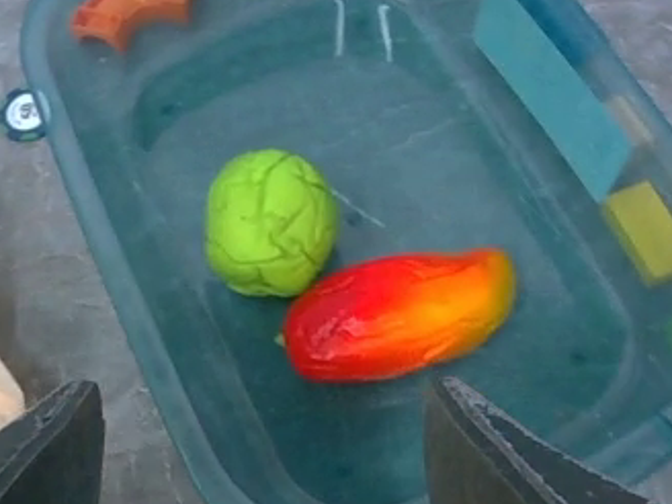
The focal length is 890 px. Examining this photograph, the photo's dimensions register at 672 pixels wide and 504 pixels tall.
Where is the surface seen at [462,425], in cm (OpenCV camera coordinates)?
(1.7, 2.4, 12.2)

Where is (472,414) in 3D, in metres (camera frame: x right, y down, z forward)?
(0.019, 0.023, 0.123)

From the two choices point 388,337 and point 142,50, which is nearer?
point 388,337

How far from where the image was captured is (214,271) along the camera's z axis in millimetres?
470

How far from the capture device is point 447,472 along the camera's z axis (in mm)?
132

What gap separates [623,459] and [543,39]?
0.207m

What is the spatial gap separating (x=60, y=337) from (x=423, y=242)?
0.198 m

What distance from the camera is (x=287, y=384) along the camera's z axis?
17.37 inches

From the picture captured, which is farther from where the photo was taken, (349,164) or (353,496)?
(349,164)

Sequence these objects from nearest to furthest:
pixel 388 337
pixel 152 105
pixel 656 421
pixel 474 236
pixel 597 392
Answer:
1. pixel 656 421
2. pixel 388 337
3. pixel 597 392
4. pixel 474 236
5. pixel 152 105

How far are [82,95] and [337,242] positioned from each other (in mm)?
163

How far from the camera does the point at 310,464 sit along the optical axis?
1.387 feet

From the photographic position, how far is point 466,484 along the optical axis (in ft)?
0.393

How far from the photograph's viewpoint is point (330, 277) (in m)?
0.423

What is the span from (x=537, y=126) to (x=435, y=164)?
0.061 meters

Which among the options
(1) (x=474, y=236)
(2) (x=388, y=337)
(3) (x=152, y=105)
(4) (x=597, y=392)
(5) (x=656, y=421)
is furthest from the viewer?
(3) (x=152, y=105)

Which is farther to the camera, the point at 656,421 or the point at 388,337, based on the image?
the point at 388,337

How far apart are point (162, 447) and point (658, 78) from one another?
0.337m

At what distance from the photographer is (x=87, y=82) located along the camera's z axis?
513 millimetres

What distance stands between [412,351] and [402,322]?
1.5cm

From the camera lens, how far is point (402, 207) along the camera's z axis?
1.584 ft

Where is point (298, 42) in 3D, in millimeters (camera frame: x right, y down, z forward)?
(-24, -125, 536)

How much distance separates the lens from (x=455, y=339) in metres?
0.408
